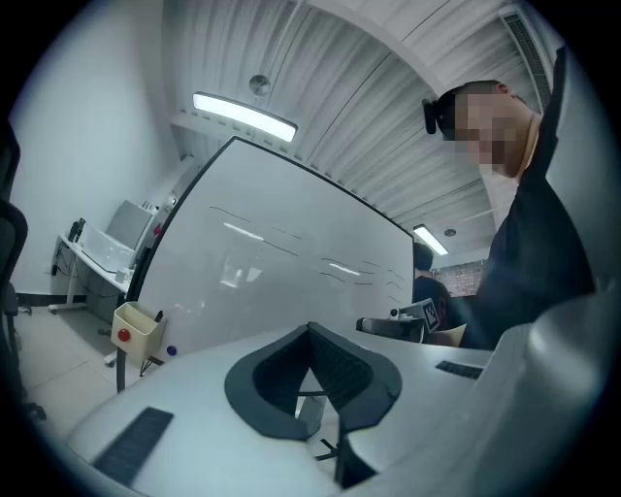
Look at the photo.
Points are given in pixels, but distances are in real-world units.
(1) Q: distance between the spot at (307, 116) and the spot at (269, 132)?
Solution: 50.1 cm.
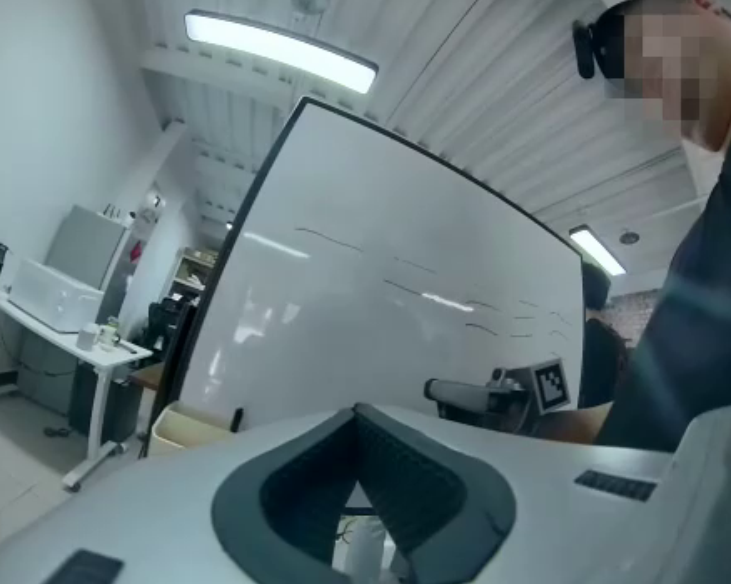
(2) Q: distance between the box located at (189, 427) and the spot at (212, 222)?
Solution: 362.2 cm.
